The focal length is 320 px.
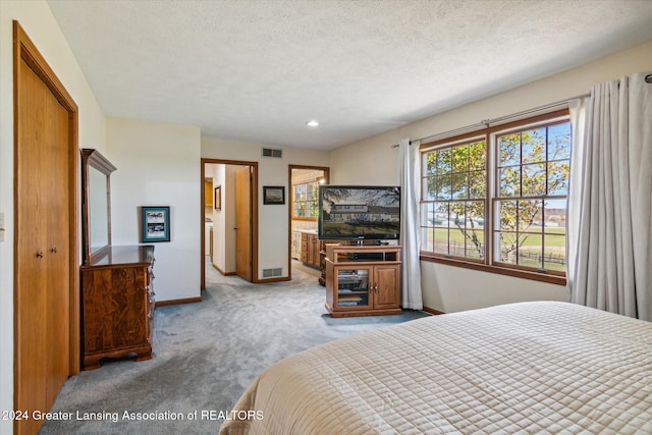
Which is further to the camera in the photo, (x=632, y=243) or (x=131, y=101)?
(x=131, y=101)

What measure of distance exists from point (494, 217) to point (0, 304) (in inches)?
144

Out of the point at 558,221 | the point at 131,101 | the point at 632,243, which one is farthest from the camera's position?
the point at 131,101

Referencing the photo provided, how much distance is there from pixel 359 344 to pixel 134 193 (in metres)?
3.93

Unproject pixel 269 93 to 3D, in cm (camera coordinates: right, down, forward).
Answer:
(-56, -123, 317)

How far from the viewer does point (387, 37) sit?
2148 millimetres

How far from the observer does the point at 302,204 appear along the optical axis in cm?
830

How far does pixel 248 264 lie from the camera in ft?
18.9

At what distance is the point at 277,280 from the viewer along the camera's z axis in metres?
5.73

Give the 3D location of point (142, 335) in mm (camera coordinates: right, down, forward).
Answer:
(-1543, 992, 2693)

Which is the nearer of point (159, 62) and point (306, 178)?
point (159, 62)

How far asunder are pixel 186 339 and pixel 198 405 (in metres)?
1.19

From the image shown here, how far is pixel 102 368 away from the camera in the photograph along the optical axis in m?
2.56

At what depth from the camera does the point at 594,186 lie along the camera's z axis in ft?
7.84

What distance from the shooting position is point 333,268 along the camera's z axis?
3951 millimetres

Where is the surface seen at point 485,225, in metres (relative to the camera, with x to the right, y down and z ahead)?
(1.67, 0.09, 3.36)

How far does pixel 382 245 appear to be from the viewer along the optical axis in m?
4.24

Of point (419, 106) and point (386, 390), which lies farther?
point (419, 106)

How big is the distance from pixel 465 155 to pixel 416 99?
34.7 inches

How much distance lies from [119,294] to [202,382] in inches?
39.8

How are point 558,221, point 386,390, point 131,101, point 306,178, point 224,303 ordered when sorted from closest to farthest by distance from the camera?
1. point 386,390
2. point 558,221
3. point 131,101
4. point 224,303
5. point 306,178

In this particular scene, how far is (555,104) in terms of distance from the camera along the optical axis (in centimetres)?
269

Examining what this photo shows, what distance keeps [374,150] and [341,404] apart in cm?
437
